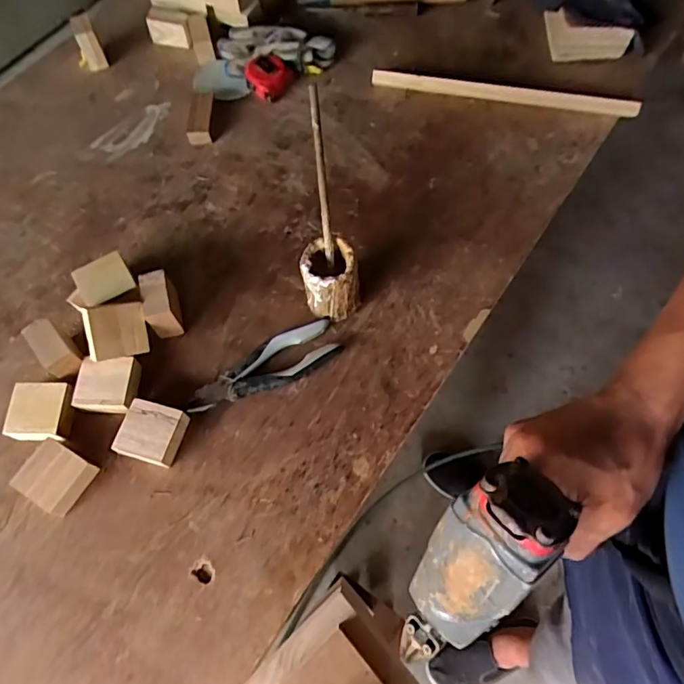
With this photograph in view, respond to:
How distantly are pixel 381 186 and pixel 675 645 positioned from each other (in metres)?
0.582

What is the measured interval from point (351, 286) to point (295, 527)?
0.270 metres

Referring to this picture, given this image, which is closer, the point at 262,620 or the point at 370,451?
the point at 262,620

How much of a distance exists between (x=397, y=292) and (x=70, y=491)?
433mm

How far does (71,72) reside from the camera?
811mm

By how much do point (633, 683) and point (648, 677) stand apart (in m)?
0.048

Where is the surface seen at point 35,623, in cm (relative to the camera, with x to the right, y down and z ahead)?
(-30.5, 28.0, 52.0)

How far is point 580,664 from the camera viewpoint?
633 millimetres

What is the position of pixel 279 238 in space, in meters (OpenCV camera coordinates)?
(-0.083, -0.138, 0.696)

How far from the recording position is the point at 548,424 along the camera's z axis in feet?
1.149

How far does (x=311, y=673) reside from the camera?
0.357 meters

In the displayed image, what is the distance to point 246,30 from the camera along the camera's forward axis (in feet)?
2.492

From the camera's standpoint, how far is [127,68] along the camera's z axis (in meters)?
0.805

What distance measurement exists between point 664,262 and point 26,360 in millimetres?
1441

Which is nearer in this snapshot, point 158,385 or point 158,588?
point 158,588

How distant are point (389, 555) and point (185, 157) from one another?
3.088ft

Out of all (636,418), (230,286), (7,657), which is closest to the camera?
(636,418)

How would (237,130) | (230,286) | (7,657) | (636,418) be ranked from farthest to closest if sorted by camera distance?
(237,130) > (230,286) > (7,657) > (636,418)

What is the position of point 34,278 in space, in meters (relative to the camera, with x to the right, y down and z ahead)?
(-0.396, -0.081, 0.671)

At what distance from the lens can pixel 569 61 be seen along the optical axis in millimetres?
741

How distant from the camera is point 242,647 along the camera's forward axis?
50.4 centimetres

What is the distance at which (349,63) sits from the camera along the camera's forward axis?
0.785 m

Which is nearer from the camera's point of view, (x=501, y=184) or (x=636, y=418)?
(x=636, y=418)
